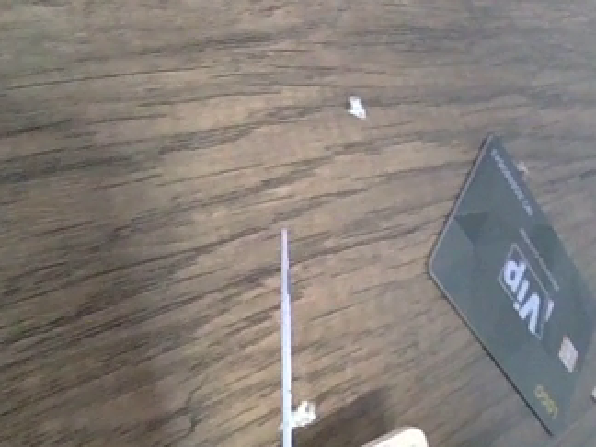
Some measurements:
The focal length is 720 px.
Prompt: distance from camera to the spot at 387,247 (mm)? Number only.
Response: 182

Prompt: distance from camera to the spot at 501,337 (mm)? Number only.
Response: 212

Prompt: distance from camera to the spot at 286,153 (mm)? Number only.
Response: 162

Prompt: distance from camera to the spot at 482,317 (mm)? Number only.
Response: 207

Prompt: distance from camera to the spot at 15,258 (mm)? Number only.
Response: 118

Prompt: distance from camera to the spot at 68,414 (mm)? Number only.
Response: 121

